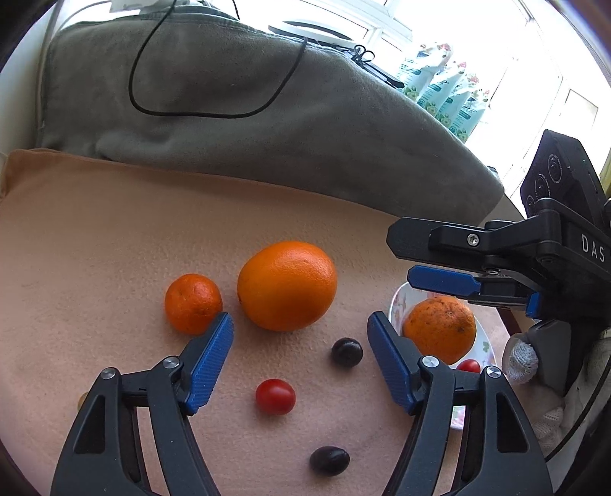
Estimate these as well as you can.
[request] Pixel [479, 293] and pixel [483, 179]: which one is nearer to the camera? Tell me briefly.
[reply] Looking at pixel [479, 293] and pixel [483, 179], what sits nearer the lens is pixel [479, 293].
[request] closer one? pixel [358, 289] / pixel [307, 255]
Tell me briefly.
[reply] Between pixel [358, 289] and pixel [307, 255], the one closer to the camera is pixel [307, 255].
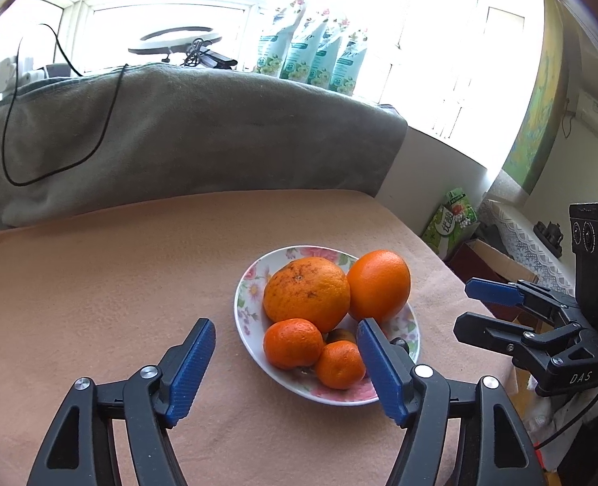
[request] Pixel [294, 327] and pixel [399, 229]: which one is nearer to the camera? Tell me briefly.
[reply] Looking at pixel [294, 327] and pixel [399, 229], what sits nearer the lens is pixel [294, 327].
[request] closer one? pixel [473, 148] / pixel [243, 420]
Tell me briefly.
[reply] Between pixel [473, 148] and pixel [243, 420], the one closer to the camera is pixel [243, 420].
